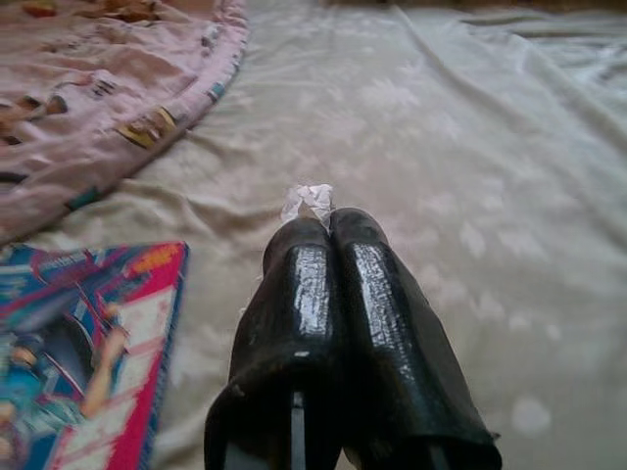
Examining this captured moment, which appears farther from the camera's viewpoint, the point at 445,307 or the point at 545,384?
the point at 445,307

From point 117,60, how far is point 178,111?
9.25 inches

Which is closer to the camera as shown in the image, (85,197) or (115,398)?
(115,398)

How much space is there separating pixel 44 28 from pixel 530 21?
3.147 ft

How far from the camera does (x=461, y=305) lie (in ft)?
0.98

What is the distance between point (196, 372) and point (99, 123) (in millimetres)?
359

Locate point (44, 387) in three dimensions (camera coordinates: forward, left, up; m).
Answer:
(0.258, 0.173, -0.101)

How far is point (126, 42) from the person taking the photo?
2.339 feet

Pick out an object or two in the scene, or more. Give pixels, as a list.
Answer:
- small white scrap (308, 200)

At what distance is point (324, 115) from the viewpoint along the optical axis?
528mm

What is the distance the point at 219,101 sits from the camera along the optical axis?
0.57 meters

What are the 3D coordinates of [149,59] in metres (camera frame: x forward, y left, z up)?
(0.620, 0.253, 0.274)

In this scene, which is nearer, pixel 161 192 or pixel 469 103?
pixel 161 192

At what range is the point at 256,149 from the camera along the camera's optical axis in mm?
475

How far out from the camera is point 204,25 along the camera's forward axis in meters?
0.76

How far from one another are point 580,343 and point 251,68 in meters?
0.59

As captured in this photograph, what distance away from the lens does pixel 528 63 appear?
0.61m

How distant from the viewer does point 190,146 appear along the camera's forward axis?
484mm
